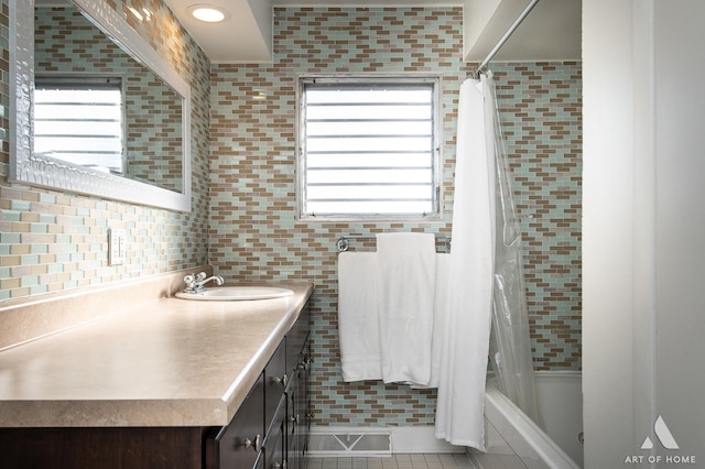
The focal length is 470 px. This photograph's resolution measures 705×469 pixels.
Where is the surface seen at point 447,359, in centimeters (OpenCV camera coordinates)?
(49, 65, 242)

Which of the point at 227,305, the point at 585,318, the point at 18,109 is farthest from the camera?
the point at 227,305

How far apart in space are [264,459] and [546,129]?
1.73 m

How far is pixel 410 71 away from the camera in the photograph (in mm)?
2701

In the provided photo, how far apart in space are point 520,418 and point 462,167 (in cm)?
122

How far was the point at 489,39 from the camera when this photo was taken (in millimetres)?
2420

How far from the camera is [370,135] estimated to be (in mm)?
2783

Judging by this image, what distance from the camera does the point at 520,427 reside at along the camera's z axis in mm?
1933

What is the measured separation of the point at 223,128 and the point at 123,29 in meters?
1.12

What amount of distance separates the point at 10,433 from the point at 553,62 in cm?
216

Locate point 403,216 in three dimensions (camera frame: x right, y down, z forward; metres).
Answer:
(0.30, -0.11, 2.73)

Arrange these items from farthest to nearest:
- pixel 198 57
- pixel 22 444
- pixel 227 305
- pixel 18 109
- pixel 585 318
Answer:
pixel 198 57
pixel 227 305
pixel 585 318
pixel 18 109
pixel 22 444

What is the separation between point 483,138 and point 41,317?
2.00 metres

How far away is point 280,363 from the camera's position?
4.71ft

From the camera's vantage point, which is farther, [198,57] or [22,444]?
[198,57]

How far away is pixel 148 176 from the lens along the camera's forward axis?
1831 mm

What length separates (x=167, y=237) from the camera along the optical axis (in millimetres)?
2104

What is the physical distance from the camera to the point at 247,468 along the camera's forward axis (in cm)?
96

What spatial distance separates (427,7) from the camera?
2693 millimetres

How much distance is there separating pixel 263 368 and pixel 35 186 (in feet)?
2.45

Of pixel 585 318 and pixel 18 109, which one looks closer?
pixel 18 109

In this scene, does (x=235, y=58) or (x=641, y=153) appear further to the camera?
(x=235, y=58)

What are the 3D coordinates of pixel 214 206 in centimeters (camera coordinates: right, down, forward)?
(-80, -16, 272)
